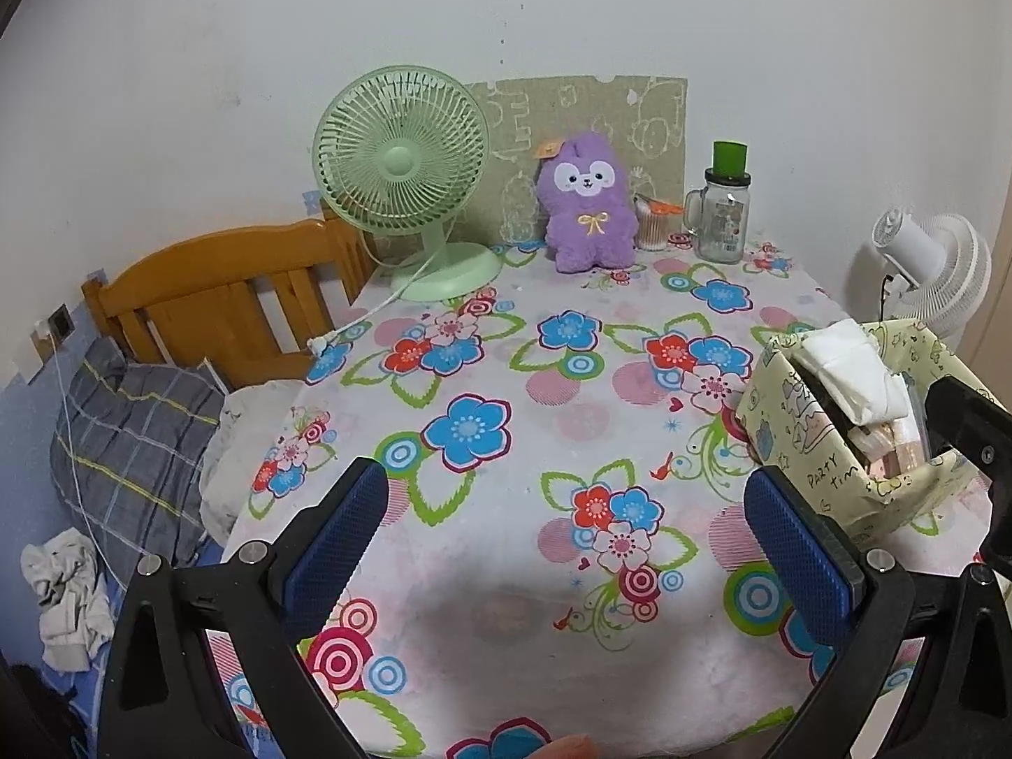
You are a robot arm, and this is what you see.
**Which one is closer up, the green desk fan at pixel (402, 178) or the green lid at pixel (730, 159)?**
The green desk fan, it seems.

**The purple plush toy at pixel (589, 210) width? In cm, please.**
About 13.4 cm, judging by the image.

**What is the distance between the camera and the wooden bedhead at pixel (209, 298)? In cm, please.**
68.1 cm or so.

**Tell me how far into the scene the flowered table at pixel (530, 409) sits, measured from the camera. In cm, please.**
I'd say 39.9 cm.

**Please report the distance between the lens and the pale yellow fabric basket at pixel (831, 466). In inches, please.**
8.6 in, roughly.

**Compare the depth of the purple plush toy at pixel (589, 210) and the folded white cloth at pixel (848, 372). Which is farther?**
the purple plush toy

